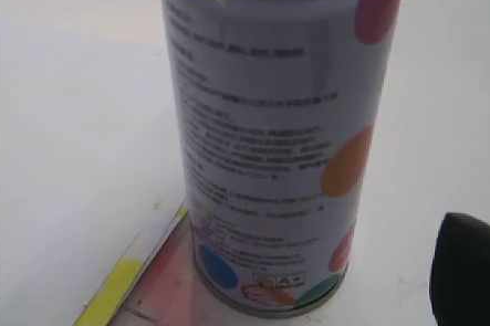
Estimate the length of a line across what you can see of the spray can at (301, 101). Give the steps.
True size ≈ 5.4 cm
Edge pixels: (175, 101), (378, 101)
Size in pixels = 378 - 175 = 203 px
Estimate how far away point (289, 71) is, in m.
0.120
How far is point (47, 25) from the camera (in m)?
0.346
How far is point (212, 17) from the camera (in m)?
0.118
